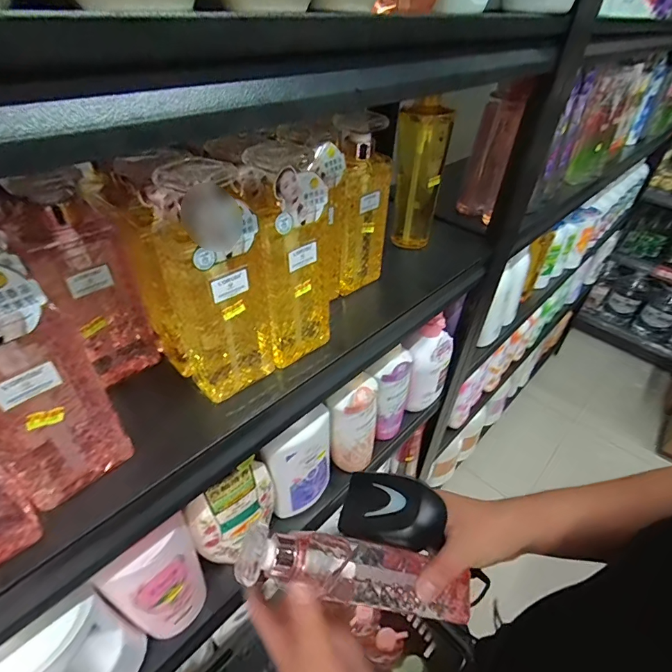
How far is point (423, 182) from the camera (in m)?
0.593
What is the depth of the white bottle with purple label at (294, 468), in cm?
62.3
